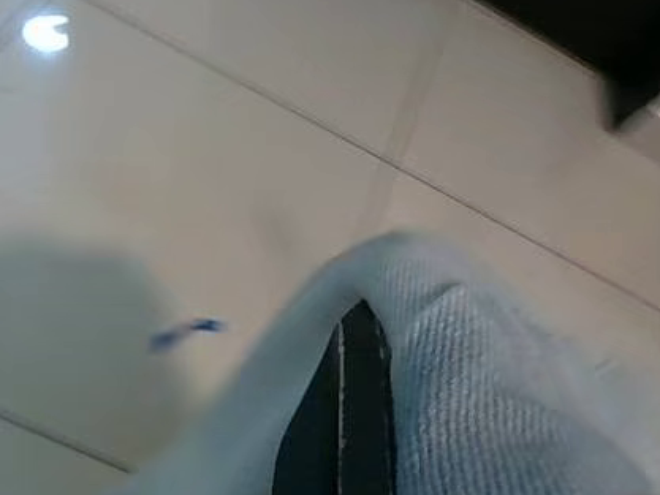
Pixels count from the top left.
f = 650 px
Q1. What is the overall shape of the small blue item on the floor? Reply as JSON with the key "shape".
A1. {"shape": "elongated"}

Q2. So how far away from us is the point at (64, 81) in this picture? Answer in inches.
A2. 37.3

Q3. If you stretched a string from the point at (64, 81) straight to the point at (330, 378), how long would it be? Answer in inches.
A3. 38.5

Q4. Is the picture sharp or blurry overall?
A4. It is rather blurry overall, especially around the floor and the small blue object.

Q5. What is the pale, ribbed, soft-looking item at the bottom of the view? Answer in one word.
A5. Cloth

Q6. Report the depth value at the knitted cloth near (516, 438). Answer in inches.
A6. 2.7

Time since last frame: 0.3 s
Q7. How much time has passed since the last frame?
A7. 0.3 seconds

